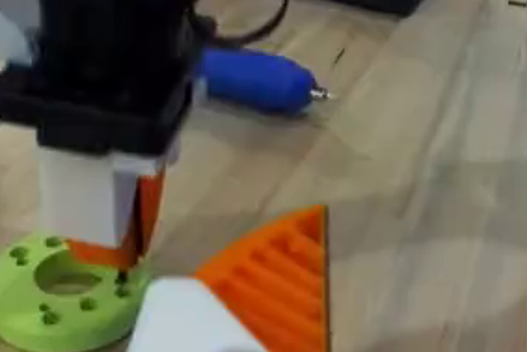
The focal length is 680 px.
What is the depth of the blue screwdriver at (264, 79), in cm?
55.4
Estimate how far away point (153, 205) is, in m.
0.35
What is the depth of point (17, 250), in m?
0.39
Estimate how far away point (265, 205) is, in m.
0.47
